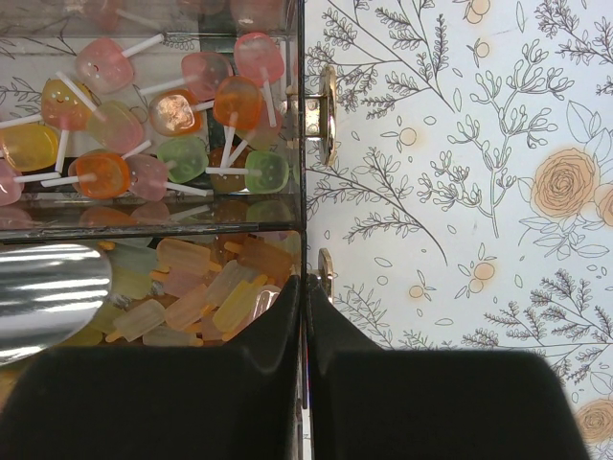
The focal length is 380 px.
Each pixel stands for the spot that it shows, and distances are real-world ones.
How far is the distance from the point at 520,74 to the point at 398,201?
8.9 cm

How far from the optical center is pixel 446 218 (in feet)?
0.69

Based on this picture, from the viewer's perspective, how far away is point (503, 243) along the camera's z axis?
218 millimetres

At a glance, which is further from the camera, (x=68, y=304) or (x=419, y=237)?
(x=419, y=237)

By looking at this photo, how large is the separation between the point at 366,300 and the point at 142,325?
12.2 centimetres

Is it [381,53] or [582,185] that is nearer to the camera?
[381,53]

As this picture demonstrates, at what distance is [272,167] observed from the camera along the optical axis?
175 mm

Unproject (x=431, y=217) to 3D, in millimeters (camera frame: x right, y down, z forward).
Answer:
(69, -10, 209)

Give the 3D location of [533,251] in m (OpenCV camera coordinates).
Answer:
(0.135, 0.010, 0.221)

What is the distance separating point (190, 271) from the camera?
18.1cm

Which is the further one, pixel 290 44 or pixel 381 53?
pixel 381 53

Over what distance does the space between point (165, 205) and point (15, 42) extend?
3.79 inches

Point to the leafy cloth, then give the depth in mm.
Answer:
(460, 192), 207 mm

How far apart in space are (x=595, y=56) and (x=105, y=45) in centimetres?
23.8

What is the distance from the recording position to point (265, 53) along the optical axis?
160 mm

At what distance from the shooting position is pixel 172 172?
174mm

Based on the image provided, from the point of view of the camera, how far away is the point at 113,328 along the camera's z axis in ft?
0.61

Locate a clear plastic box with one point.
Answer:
(299,192)

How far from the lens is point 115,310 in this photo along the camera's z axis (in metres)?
0.18
